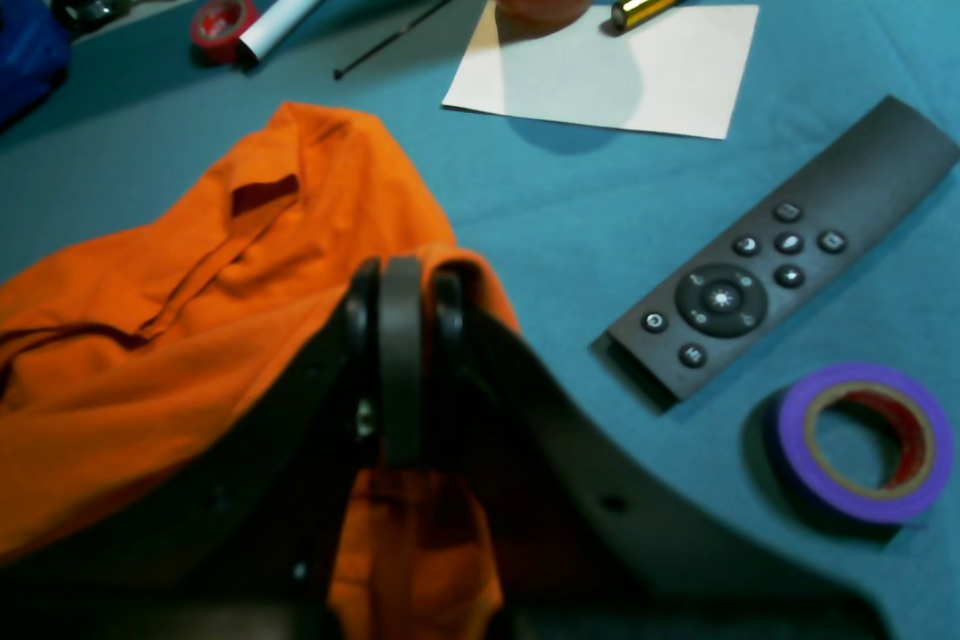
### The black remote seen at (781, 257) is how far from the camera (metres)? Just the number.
0.19

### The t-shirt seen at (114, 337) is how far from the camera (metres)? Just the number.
0.25

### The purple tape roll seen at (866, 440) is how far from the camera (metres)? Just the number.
0.17

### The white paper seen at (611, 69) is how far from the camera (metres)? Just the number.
0.25

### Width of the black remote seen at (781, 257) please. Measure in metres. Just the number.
0.04

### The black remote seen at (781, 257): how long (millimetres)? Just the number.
152

